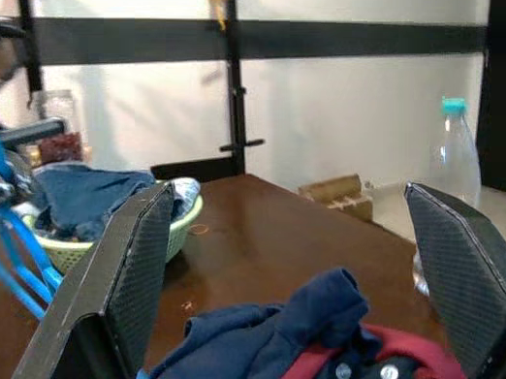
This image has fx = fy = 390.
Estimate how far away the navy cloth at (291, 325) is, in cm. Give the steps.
Real span: about 14.8 cm
Edges: (179, 346), (366, 312)
Span in the image = sqrt((366 - 179)^2 + (346 - 312)^2) = 190 px
Depth = focal length * real span / span in the image = 390 * 14.8 / 190 = 30.4 cm
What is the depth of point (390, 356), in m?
0.287
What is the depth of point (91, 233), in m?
0.603
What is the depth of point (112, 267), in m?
0.074
